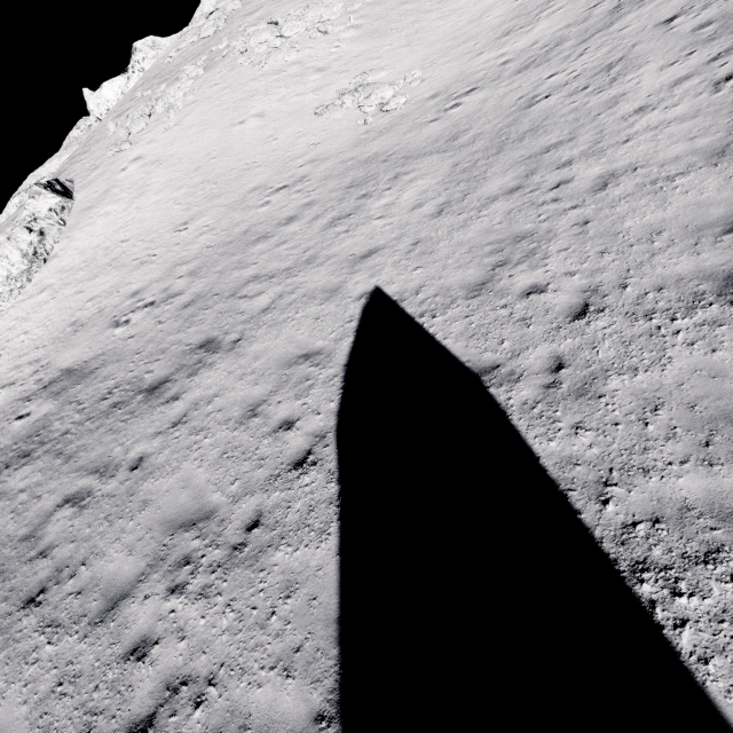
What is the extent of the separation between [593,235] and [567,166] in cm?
330

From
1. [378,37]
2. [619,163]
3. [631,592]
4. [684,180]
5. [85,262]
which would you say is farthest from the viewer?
[378,37]

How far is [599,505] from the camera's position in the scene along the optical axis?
4.62 meters

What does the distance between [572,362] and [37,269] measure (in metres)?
27.4

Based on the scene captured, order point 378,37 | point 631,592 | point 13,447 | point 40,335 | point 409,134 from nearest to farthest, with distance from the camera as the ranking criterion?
point 631,592
point 13,447
point 409,134
point 40,335
point 378,37

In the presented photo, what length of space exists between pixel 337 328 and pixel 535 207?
19.2 ft

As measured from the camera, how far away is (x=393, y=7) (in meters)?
23.2

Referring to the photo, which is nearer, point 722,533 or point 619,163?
point 722,533

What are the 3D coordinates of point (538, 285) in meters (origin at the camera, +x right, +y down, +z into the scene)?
(3.54, -1.66, 7.53)

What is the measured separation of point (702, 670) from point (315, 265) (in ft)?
37.4

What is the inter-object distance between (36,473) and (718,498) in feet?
47.6

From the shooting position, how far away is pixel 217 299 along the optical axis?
1283cm

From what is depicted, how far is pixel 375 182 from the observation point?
13.9 m

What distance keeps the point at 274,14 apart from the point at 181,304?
28.2 metres

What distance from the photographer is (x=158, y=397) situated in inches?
403

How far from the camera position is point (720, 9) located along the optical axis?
10984 millimetres

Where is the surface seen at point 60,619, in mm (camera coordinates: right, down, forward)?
(-5434, 4479, 6500)

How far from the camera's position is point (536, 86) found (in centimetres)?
1327

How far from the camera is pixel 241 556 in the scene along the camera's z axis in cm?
605

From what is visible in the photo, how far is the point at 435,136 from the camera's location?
14.2 metres

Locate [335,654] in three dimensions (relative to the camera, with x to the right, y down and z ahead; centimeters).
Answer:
(-40, 362, 461)

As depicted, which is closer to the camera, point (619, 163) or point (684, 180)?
point (684, 180)

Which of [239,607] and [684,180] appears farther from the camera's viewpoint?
[684,180]
